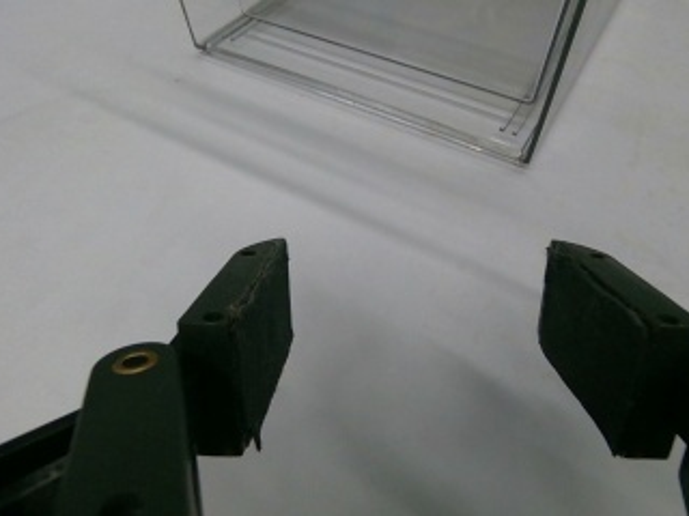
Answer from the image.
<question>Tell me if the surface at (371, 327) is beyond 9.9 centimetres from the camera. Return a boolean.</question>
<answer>True</answer>
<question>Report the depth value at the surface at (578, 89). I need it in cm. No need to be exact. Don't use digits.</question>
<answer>Twenty centimetres.</answer>
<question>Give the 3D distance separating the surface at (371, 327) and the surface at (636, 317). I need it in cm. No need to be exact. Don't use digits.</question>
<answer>Eight centimetres.</answer>
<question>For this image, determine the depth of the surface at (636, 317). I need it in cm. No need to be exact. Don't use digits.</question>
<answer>Seven centimetres.</answer>
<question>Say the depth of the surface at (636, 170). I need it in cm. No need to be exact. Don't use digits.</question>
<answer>Seventeen centimetres.</answer>
